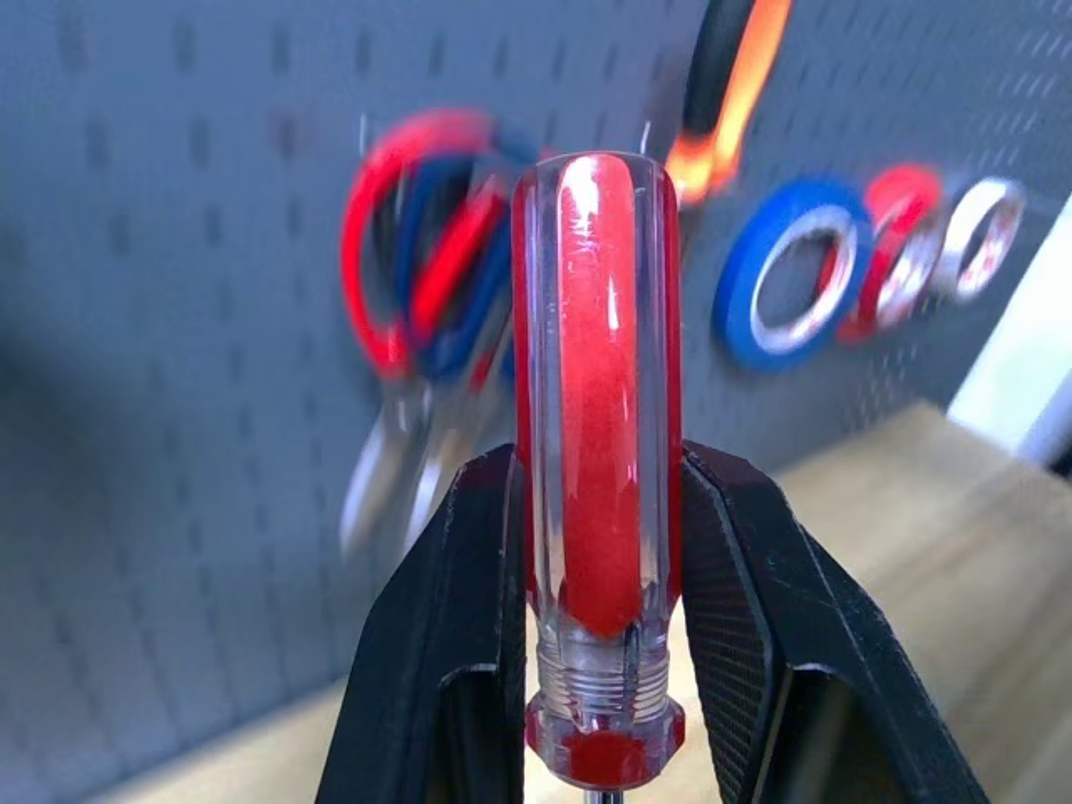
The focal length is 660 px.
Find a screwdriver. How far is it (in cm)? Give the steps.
Pixel: (597, 317)
Endpoints: (528, 479), (679, 476)
Size in the image = √((679 − 528)² + (479 − 476)²) = 151 px
Physical size ≈ 2.1 cm
Distance = focal length × physical size / size in the image = 660 × 2.1 / 151 = 9.2 cm
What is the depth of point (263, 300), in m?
0.21
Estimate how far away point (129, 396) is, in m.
0.21
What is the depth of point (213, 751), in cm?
30.4
